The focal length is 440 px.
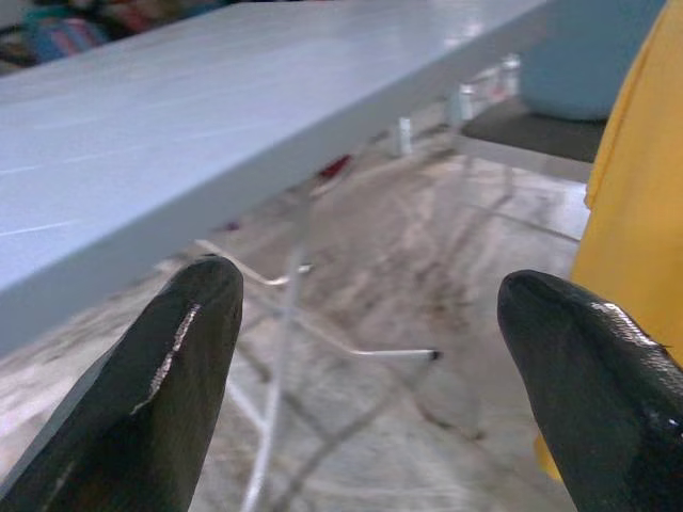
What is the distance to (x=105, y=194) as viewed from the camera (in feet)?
1.017

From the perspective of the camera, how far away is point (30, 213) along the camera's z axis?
0.311 meters

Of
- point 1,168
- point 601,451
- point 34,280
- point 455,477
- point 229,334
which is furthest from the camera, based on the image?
point 455,477

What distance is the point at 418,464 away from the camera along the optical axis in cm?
82.2

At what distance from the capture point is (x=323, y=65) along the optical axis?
1.514ft

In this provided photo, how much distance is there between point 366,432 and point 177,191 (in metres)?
0.729

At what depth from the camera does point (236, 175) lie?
0.313 m

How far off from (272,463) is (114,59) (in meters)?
0.807

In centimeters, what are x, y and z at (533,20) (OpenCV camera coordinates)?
(21.8, -27.1, 50.8)

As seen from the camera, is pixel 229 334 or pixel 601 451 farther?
pixel 229 334

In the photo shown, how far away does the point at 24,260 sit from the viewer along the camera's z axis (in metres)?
0.264

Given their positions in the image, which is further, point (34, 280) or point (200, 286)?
point (34, 280)

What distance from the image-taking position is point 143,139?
0.383 metres

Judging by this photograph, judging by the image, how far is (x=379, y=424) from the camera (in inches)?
34.96

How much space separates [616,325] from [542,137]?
95.7 cm

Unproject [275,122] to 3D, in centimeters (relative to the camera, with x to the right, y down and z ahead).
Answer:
(-5.8, -10.6, 35.5)

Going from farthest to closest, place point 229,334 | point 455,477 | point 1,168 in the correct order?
1. point 455,477
2. point 1,168
3. point 229,334

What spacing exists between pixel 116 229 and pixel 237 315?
8.45 inches

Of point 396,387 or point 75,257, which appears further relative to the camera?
point 396,387

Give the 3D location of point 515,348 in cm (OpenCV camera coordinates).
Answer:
(3.8, 2.1, 9.7)

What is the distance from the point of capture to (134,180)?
1.047 ft

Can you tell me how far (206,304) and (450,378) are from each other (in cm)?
93.7

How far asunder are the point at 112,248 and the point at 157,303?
231mm
